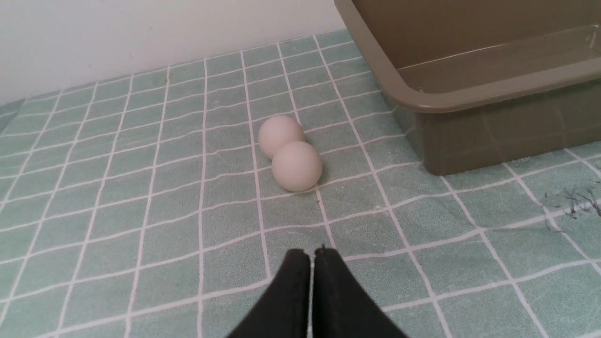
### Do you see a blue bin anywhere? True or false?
False

